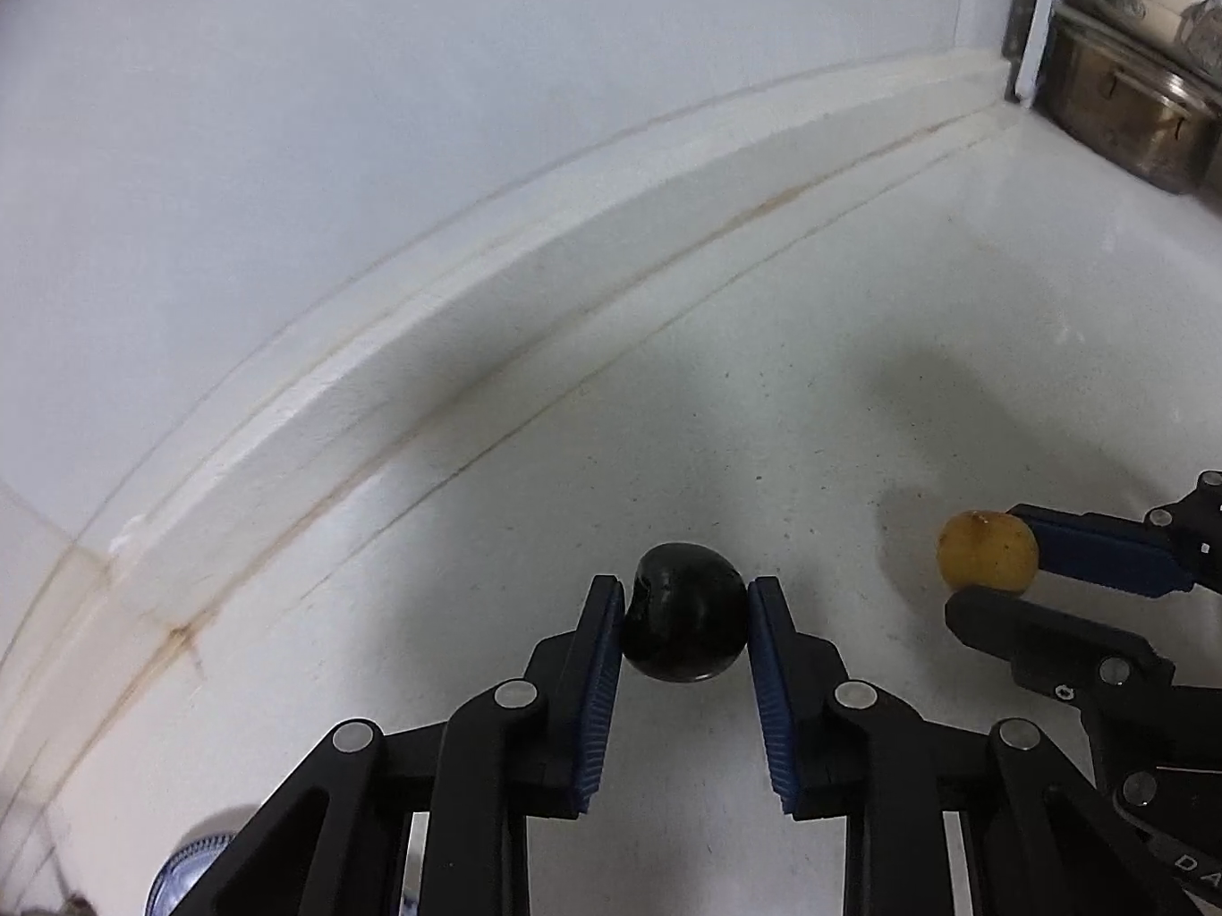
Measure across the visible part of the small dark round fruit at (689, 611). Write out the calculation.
Physical size ≈ 3.0 cm
Edges: (673, 681), (705, 547)
Size in the image = √((705 − 673)² + (681 − 547)²) = 138 px
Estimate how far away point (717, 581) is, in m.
0.112
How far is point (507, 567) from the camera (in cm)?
16.4
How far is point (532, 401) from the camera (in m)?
0.199
